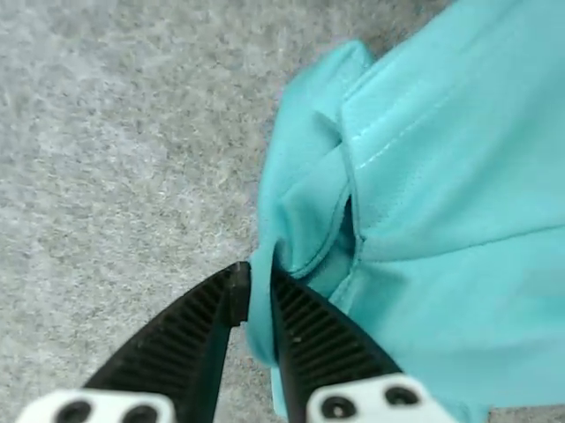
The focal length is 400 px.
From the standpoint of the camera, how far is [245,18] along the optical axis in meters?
0.126

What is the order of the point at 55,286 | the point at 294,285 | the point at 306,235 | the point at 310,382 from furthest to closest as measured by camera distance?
the point at 55,286 → the point at 306,235 → the point at 294,285 → the point at 310,382

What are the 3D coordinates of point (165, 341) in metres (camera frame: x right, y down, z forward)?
(-0.025, 0.031, 0.093)

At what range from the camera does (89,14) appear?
125mm

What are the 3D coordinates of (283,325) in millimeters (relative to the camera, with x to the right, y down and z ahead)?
(3, 29, 100)

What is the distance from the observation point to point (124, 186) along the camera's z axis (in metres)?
0.148

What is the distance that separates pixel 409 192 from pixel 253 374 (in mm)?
111

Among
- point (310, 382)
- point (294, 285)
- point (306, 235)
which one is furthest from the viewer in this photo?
point (306, 235)

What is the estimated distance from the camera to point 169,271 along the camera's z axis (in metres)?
0.164

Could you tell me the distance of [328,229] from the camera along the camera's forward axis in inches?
5.44

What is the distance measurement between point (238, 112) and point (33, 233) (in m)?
0.093

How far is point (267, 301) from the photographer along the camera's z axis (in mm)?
118

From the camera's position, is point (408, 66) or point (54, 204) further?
point (54, 204)

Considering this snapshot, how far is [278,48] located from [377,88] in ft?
0.111

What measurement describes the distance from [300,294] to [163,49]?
88mm

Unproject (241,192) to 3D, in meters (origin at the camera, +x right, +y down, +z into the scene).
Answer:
(-0.012, -0.006, 0.149)

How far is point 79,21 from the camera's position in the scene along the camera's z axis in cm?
12.6

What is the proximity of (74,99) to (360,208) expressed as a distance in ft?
0.337

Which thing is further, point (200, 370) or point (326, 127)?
point (326, 127)

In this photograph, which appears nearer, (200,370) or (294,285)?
(200,370)

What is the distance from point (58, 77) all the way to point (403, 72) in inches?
4.35

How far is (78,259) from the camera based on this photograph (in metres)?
0.161

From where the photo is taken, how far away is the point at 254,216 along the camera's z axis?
15.3 cm
